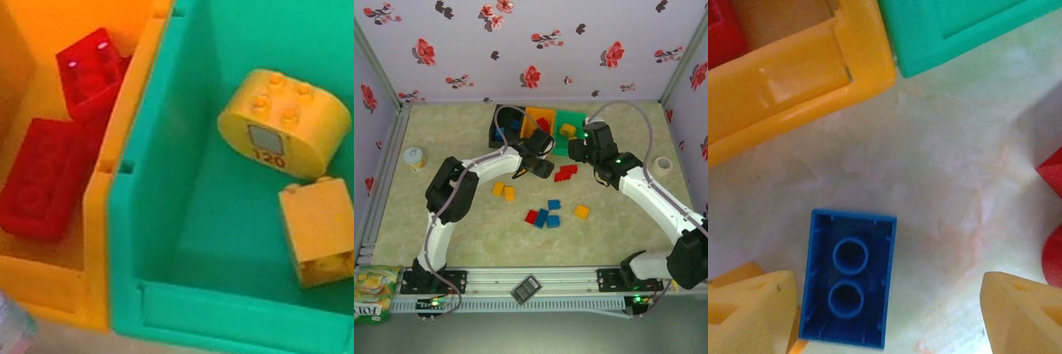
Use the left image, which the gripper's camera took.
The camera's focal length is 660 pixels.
Q: How far off is the surface at (307,211) from whoever took this picture?
A: 30.4 centimeters
Q: I'd like the distance from the camera to the surface at (351,90).
A: 35.5 centimeters
Q: the depth at the surface at (294,122)?
A: 32.1 centimeters
Q: Estimate how far from the lens the surface at (292,275) is.
A: 32.2 centimeters
Q: the depth at the surface at (196,32)?
A: 33.1 centimeters
Q: how far away is the surface at (292,275) from the surface at (287,282)
A: 0.4 centimeters
Q: Next: the surface at (287,282) or the surface at (26,97), which is closer to the camera?
A: the surface at (287,282)
